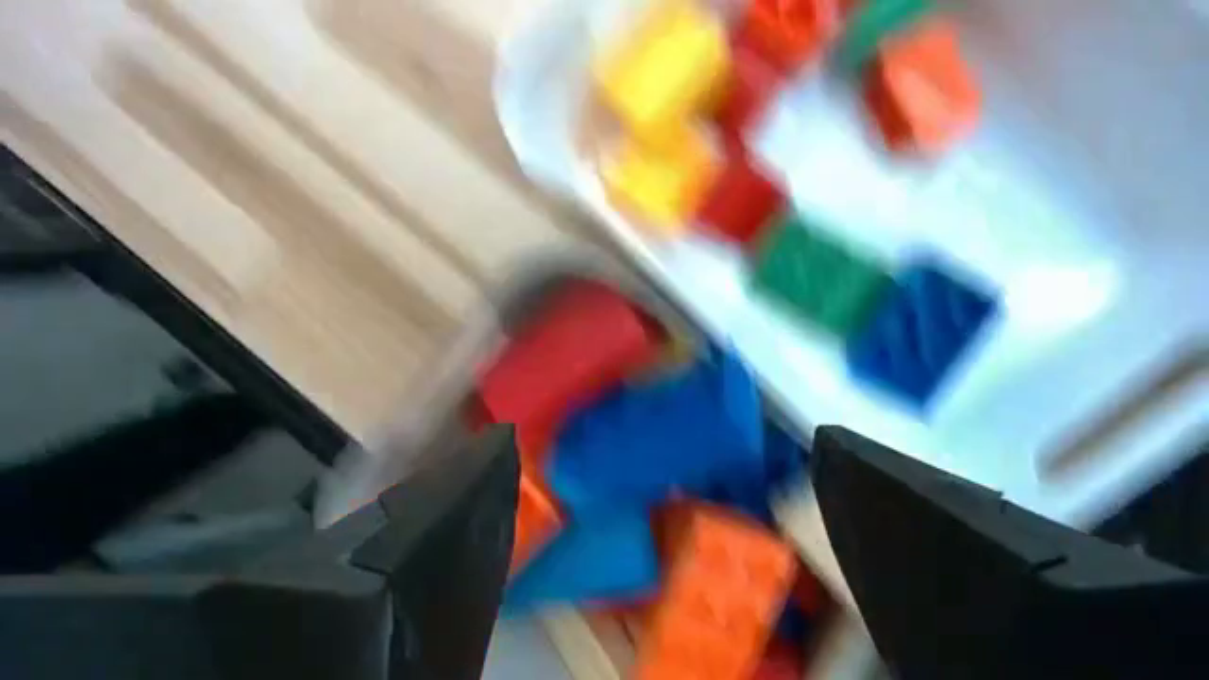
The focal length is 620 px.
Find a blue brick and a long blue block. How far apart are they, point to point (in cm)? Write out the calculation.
Blue brick: pixel (934, 312), depth ≈ 21.5 cm
Long blue block: pixel (669, 433), depth ≈ 18.1 cm
Difference across the image ≈ 10.3 cm
Depth difference = 21.5 − 18.1 = 3.4 cm
Total distance = √(difference across the image² + depth difference²) = √(10.3² + 3.4²) = 10.8 cm
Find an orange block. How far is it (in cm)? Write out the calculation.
Position in the image: (920, 85)
Opposite edges: (895, 36), (950, 144)
Size in the image = √((950 − 895)² + (144 − 36)²) = 121 px
True size ≈ 3.8 cm
Distance = focal length × true size / size in the image = 620 × 3.8 / 121 = 19.5 cm
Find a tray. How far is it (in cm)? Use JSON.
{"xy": [1068, 418], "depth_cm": 18.9}
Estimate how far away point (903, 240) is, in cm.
23.2
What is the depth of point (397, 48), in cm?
25.6
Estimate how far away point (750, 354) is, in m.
0.196
